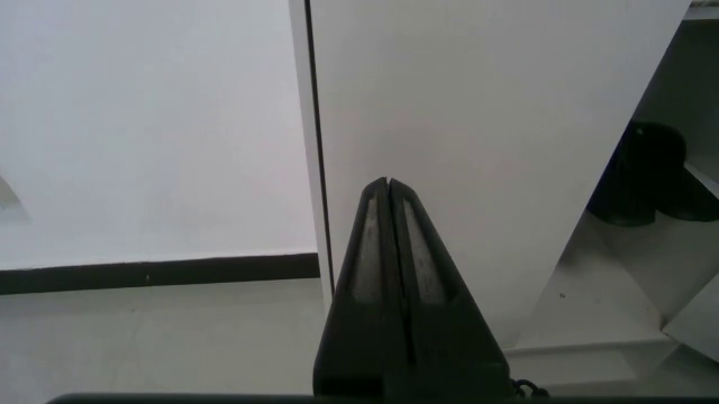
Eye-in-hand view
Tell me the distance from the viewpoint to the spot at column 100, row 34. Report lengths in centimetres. 43.1
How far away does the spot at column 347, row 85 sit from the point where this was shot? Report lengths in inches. 8.4
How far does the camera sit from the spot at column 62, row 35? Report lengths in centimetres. 42.9
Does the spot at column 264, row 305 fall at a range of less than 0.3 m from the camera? No.
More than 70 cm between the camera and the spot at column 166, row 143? No.
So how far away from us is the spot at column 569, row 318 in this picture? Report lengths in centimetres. 49.7
